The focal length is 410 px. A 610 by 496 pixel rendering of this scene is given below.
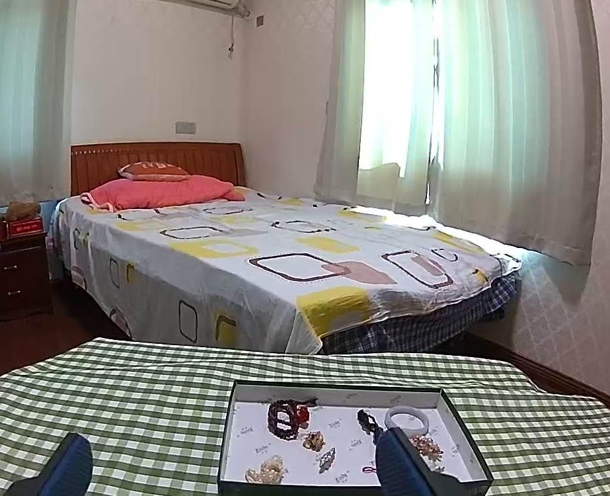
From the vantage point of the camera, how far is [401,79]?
2048 millimetres

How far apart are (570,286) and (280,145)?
2.079 m

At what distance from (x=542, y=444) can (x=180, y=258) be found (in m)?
0.993

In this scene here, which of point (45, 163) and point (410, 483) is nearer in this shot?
point (410, 483)

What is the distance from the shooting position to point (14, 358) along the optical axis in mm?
1431

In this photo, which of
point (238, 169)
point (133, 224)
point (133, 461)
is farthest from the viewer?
point (238, 169)

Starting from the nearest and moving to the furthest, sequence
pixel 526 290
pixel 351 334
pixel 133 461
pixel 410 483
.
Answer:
pixel 410 483 < pixel 133 461 < pixel 351 334 < pixel 526 290

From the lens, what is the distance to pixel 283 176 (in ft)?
9.481

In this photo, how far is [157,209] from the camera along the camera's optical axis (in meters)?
2.052

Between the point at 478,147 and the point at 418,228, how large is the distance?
523 millimetres

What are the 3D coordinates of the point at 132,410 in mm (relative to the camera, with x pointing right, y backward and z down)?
(-243, -504, 227)

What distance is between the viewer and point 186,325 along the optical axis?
3.559ft

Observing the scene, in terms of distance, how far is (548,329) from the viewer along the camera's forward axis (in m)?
1.692

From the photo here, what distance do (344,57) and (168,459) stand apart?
2.330 m

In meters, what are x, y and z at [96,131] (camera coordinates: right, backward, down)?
(-1.316, -2.347, -0.825)

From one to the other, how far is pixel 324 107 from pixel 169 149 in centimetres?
110.8

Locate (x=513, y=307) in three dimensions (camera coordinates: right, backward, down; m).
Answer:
(1.051, -1.819, 0.239)

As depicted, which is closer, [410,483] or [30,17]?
[410,483]

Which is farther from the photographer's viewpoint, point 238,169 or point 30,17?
point 238,169

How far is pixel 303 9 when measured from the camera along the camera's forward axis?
8.337 feet

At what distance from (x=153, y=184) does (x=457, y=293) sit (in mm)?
1749

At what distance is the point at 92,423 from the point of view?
1.507 ft

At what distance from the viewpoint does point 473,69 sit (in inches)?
70.07
